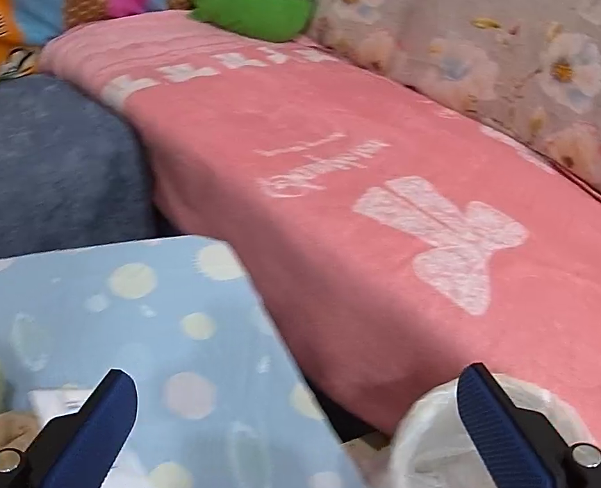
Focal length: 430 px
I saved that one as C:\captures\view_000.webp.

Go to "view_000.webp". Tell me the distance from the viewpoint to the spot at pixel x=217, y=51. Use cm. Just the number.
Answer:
90.1
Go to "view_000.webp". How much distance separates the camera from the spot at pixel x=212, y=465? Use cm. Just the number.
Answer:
30.7
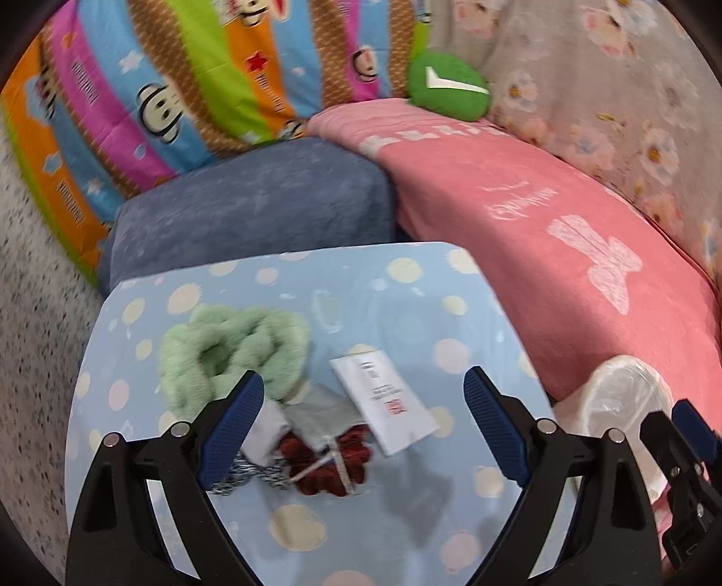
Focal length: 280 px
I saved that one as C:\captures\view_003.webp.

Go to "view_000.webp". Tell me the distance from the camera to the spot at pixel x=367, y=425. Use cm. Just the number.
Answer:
56.7
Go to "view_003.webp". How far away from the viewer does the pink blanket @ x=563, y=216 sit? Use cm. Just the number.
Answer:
46.6
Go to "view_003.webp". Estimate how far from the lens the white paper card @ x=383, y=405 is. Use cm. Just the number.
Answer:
24.6
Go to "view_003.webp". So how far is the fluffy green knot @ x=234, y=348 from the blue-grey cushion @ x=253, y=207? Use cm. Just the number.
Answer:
39.8
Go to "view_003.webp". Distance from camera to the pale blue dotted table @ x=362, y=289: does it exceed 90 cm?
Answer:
No.
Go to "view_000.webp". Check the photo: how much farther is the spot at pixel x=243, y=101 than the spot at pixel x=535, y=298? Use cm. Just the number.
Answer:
22.1
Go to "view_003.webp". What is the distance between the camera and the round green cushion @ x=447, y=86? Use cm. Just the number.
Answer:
83.5
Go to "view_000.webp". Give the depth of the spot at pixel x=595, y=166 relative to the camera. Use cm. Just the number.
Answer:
81.8
